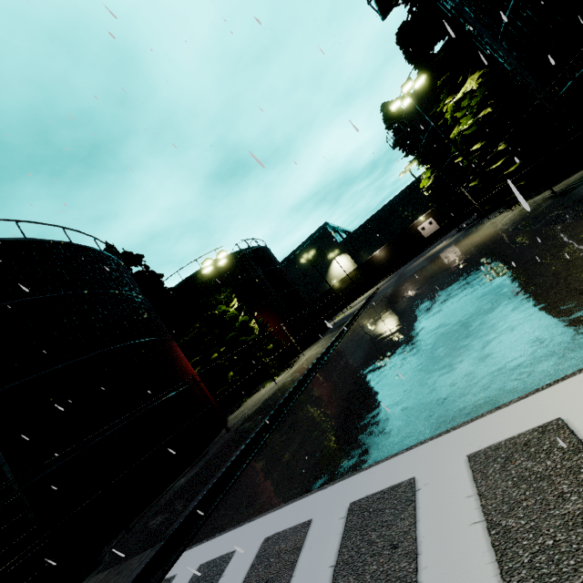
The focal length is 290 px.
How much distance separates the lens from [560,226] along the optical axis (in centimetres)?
766

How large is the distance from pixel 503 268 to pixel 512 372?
5480mm

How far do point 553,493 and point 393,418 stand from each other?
2491mm

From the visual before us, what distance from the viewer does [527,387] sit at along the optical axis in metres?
3.03

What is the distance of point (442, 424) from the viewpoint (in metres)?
3.43

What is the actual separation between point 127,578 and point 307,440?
3673 mm

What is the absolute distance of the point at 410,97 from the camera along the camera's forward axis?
18.8 m

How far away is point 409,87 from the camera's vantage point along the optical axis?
18281 millimetres

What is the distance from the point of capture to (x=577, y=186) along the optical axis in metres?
10.3

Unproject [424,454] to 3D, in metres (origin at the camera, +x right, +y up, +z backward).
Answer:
(1.45, -1.77, -3.17)

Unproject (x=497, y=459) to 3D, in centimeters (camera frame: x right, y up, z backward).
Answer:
(176, -143, -248)

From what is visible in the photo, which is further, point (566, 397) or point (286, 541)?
point (286, 541)

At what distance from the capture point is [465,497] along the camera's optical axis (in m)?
2.37

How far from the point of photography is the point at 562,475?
2.02 meters

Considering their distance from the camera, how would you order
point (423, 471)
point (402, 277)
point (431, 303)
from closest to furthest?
point (423, 471), point (431, 303), point (402, 277)

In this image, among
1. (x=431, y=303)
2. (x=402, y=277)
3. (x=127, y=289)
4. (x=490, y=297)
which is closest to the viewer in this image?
(x=490, y=297)

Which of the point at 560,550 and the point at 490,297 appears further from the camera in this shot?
the point at 490,297

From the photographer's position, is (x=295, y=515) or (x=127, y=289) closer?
(x=295, y=515)

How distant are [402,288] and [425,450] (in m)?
18.6

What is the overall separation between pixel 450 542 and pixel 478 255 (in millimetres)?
12215

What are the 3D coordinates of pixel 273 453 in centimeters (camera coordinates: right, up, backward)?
(-41, -371, -669)

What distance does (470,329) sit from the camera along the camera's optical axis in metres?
5.47

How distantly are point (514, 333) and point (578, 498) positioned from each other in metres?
2.87
